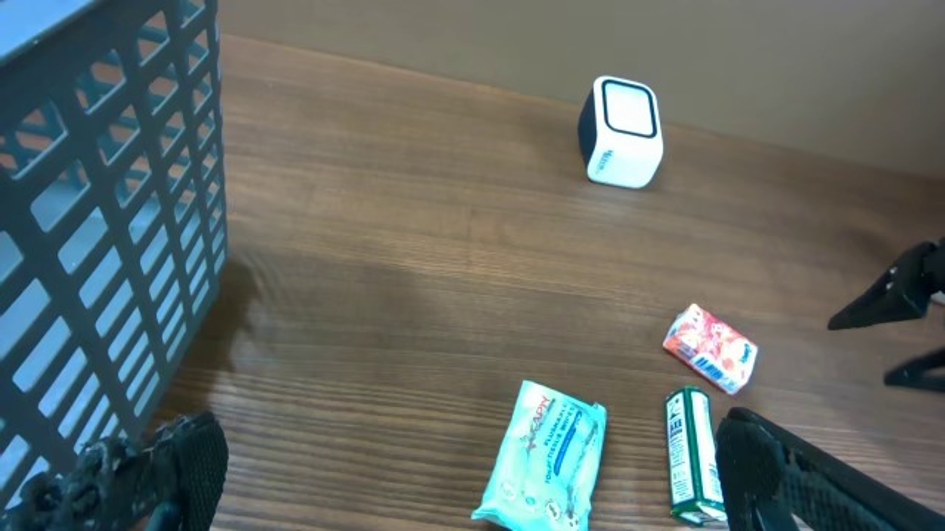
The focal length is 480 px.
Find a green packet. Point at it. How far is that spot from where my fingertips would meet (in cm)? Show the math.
Where the fingertips would meet: pixel (470, 436), depth ~ 9.5 cm
Green packet: pixel (539, 488), depth ~ 31.2 cm
Forward = object depth - fingertip depth = 31.2 - 9.5 = 21.7 cm
Right of the fingertips ~ 4.3 cm
Down from the fingertips ~ 11.2 cm
Total distance = sqrt(forward**2 + right**2 + down**2) = sqrt(21.7**2 + 4.3**2 + 11.2**2) = 24.8 cm
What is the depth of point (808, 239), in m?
0.636
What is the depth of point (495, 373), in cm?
39.7
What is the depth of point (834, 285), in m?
0.584
